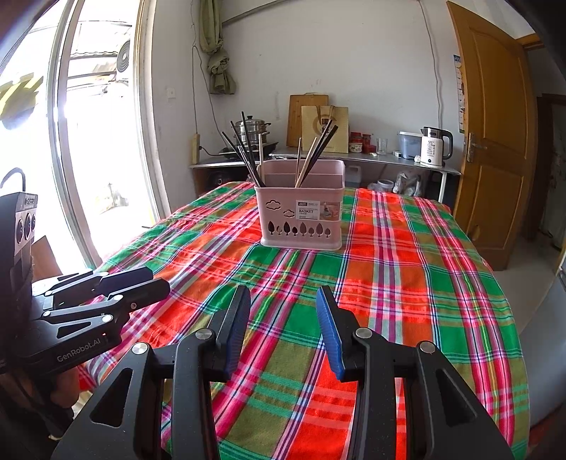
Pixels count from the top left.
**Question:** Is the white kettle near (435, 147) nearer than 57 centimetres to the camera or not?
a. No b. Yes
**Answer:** a

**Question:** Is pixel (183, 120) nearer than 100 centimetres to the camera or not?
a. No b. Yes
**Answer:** a

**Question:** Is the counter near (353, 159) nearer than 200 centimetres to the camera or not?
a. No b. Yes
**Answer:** b

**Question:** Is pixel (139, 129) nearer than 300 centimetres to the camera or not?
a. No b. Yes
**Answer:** b

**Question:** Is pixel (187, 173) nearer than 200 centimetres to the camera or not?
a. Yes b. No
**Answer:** a

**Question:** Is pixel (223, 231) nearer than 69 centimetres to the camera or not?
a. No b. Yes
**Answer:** b

